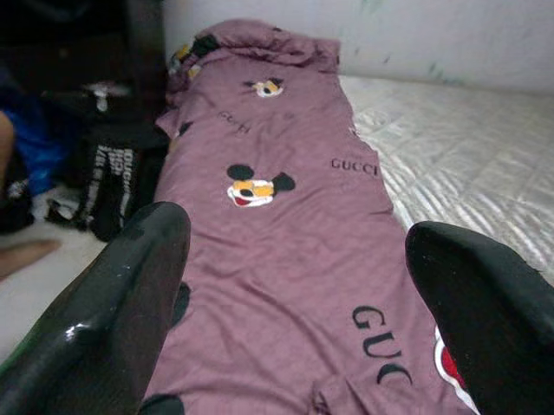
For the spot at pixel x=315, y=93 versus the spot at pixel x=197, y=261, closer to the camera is the spot at pixel x=197, y=261.
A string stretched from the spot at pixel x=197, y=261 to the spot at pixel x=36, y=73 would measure 73.7cm.
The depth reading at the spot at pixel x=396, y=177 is 78.8cm.
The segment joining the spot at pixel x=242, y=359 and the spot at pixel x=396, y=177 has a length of 55.1cm.
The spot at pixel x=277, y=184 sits 69.3cm from the camera.
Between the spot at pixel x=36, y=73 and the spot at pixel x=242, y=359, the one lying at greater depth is the spot at pixel x=36, y=73.
